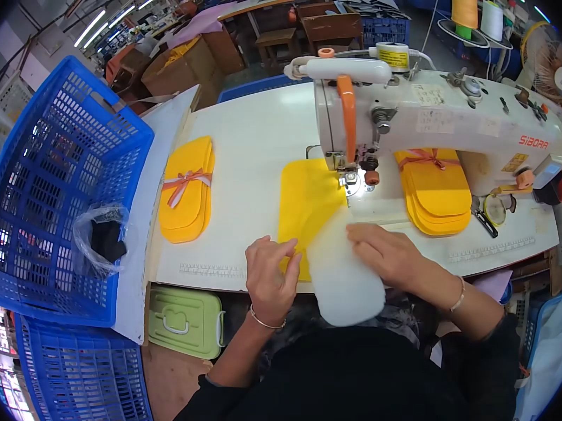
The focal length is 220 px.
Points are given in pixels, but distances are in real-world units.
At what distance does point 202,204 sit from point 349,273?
0.322 m

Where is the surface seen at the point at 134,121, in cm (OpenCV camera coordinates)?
(-49.7, -30.6, 56.3)

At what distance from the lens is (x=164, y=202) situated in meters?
0.443

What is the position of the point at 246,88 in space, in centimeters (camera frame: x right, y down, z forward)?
(-20.6, -74.7, 115.5)

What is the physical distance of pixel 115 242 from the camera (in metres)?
0.484

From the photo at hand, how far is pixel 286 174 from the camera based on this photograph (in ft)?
1.359

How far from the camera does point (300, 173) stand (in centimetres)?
41.0

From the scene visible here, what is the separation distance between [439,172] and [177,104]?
834 mm

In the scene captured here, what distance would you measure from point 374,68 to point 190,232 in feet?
1.387

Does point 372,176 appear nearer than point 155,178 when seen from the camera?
Yes

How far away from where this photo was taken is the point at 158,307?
1.705 feet

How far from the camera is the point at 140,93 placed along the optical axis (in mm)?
1438

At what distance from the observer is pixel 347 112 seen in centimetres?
16.5

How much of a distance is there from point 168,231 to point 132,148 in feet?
1.558

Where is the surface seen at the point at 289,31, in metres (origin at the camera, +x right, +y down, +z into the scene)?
(0.086, -1.533, 1.371)

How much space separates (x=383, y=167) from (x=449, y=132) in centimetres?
20.0

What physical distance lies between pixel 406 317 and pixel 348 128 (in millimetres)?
454

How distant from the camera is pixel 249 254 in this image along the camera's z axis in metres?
0.283

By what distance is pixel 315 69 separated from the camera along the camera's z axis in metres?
0.177
